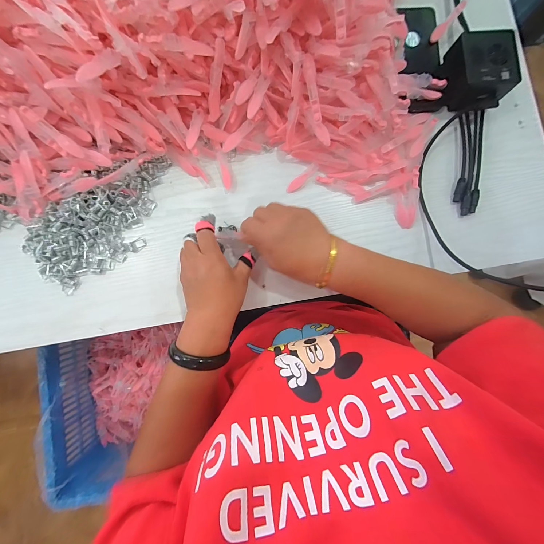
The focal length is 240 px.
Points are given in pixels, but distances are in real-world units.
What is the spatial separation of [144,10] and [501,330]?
49.5 centimetres

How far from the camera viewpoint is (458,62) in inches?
12.98

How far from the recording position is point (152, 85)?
300 mm

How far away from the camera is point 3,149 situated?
30.1 centimetres

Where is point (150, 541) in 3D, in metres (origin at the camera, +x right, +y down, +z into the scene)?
(-0.098, 0.216, 0.194)

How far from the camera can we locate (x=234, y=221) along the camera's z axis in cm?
34.6

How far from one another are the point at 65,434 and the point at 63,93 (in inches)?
33.42

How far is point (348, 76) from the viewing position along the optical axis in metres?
0.297

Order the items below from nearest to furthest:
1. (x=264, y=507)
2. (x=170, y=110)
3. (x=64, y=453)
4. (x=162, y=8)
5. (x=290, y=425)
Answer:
(x=264, y=507), (x=290, y=425), (x=162, y=8), (x=170, y=110), (x=64, y=453)

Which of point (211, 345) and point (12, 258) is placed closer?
point (211, 345)

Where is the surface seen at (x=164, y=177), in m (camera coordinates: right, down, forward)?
(-0.155, -0.136, 0.350)

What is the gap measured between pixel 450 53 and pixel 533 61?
1551 mm

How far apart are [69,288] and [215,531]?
13.09 inches

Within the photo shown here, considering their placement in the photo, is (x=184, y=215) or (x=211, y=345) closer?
(x=211, y=345)

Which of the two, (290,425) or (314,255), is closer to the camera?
(290,425)

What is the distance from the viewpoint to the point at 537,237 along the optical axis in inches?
13.76

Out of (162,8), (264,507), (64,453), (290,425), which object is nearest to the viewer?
(264,507)

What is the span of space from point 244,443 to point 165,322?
0.632 ft

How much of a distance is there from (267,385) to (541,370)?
232mm

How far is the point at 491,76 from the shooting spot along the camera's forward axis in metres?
0.314

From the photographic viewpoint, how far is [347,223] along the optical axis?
0.348 m

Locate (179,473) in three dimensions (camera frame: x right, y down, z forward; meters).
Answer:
(-0.093, 0.204, 0.245)

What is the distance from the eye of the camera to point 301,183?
349mm
